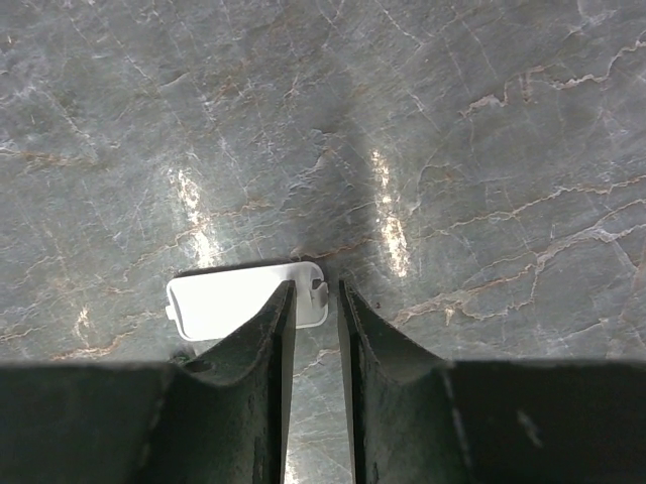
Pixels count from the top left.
[request] between the spot at pixel (634,336) and the spot at pixel (579,119) which is further from camera
[reply] spot at pixel (634,336)
[request] Between the spot at pixel (331,303) and the spot at pixel (331,66), which is nearer the lens?
[reply] spot at pixel (331,66)
[request] depth from camera for the spot at pixel (639,269)
Measure in metres. Roughly is fine. Number only.
[reply] 0.15
[request] From where this photo was taken, how far away is the spot at pixel (574,273) (metres)? Roughly is fine. Number only.
[reply] 0.15
